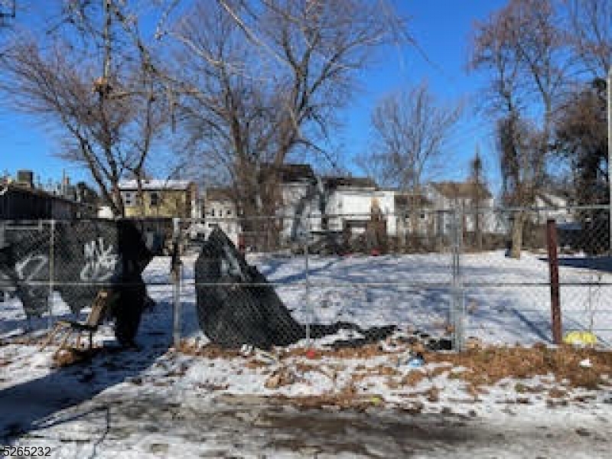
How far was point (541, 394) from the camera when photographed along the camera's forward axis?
5.77m

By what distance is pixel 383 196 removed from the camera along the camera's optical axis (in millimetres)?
47688

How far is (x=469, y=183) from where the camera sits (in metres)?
49.4

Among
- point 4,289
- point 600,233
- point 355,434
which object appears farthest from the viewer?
point 600,233

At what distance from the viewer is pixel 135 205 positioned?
2299 inches

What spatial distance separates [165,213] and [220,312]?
50.1 meters

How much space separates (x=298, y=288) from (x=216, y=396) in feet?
24.5

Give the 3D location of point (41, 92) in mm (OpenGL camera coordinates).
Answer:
(-6312, 3261, -13352)

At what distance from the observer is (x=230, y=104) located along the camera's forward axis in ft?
52.8

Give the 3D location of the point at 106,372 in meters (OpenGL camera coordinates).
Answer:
(-2.41, -1.73, -6.76)

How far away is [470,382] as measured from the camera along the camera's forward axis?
243 inches

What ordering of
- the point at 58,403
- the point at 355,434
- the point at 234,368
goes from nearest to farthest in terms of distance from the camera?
the point at 355,434 → the point at 58,403 → the point at 234,368

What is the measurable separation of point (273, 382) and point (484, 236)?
54.2ft

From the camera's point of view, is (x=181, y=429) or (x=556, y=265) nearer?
(x=181, y=429)

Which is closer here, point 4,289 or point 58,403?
point 58,403

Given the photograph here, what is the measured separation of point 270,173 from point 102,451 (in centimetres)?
2587

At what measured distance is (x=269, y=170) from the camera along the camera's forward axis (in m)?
29.8

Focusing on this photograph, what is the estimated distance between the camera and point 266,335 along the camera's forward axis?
7.89 meters

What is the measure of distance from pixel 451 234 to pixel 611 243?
3379 mm

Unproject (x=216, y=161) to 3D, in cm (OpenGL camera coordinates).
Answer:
(-517, 397, -3244)

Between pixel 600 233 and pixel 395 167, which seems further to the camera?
pixel 395 167

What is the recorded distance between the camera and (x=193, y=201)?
46.2 m

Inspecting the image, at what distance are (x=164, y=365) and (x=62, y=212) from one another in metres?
44.5
